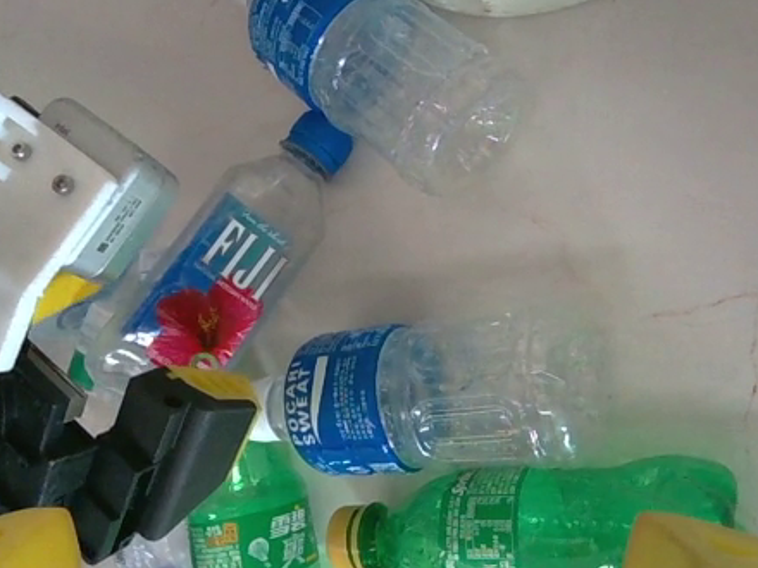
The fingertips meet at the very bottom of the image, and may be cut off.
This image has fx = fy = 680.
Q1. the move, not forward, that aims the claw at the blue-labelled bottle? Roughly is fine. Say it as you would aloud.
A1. right: one centimetre and up: five centimetres

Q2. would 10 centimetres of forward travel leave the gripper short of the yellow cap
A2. yes

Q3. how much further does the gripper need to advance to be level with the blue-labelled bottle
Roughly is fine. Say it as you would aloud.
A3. twenty-two centimetres

